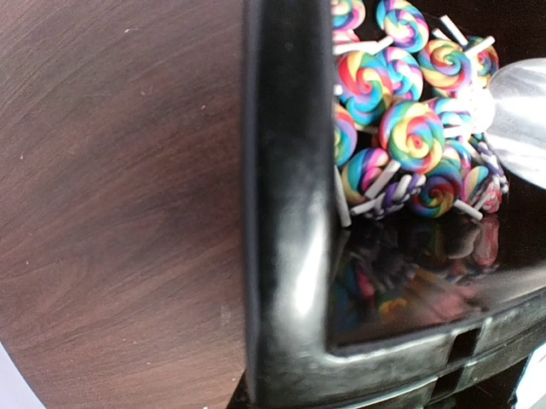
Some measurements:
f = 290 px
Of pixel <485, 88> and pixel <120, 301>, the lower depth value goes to pixel <485, 88>.
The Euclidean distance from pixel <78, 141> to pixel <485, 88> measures 9.7 inches.
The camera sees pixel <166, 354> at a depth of 7.3 inches.
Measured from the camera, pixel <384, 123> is 3.6 inches away.
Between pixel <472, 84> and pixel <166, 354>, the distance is 9.9 inches.
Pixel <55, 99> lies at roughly 6.3 inches from the camera.
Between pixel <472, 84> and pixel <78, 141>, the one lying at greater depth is pixel <78, 141>.
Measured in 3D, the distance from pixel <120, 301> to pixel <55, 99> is 6.4 inches.
